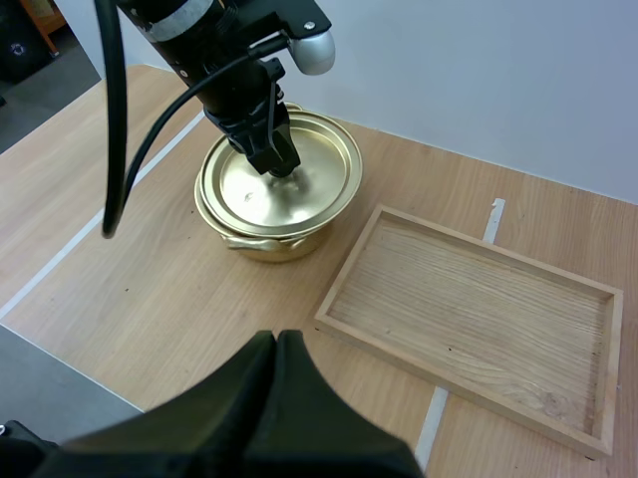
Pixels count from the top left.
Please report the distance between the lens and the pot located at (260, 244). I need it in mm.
approximately 364 millimetres
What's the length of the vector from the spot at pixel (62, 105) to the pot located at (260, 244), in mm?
approximately 1913 millimetres
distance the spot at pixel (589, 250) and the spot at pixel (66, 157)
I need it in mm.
approximately 696 millimetres
